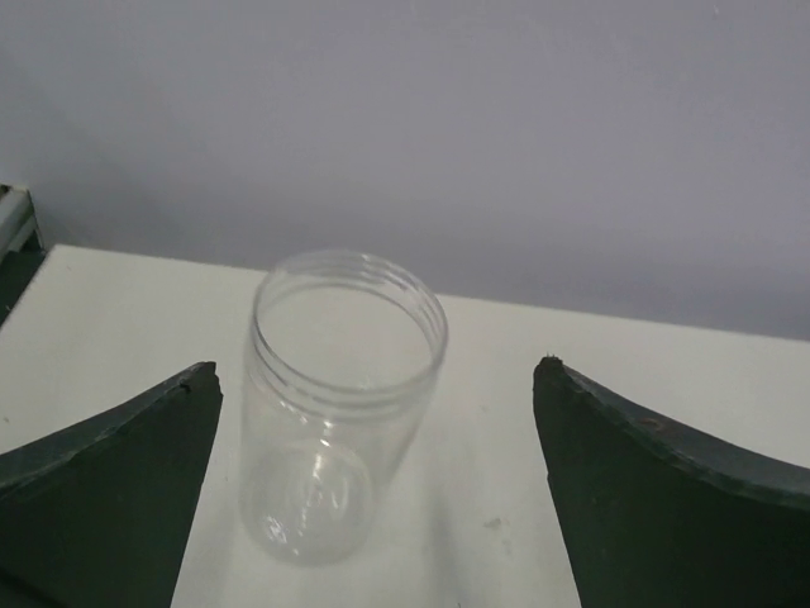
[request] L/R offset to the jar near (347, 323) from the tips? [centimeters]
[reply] Left: 2.0 cm.
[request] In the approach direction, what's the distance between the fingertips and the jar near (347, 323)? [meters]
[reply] 0.129 m.
